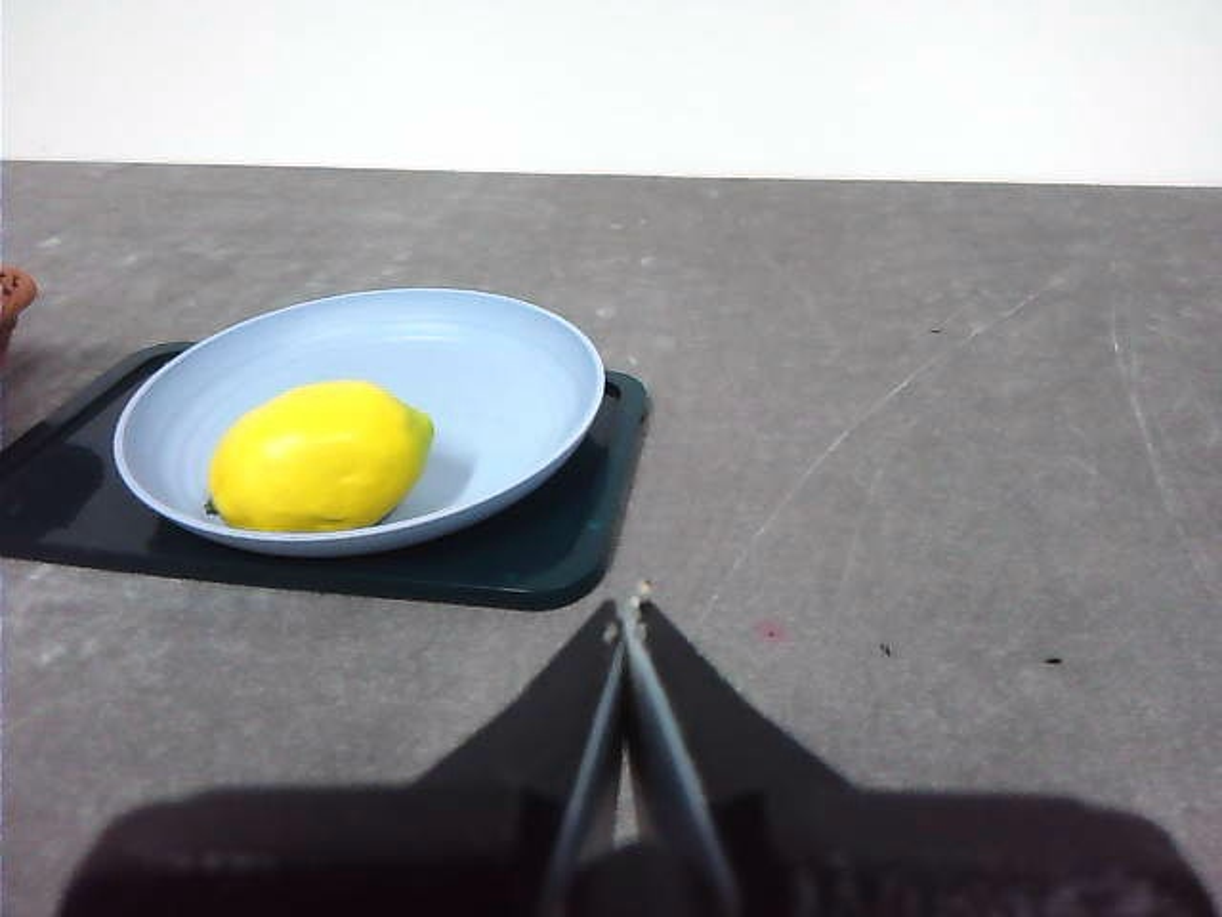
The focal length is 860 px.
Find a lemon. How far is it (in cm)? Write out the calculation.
Pixel: (325, 457)
Opposite edges: (320, 383), (320, 530)
Size in the image = 530 - 383 = 147 px
True size ≈ 5.5 cm
Depth = focal length * true size / size in the image = 860 * 5.5 / 147 = 32.2 cm
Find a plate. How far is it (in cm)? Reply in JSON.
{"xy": [506, 381], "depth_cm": 40.6}
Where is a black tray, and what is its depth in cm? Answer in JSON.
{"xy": [541, 553], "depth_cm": 31.8}
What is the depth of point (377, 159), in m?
0.744
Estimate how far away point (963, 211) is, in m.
0.639
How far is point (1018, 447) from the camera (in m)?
0.379
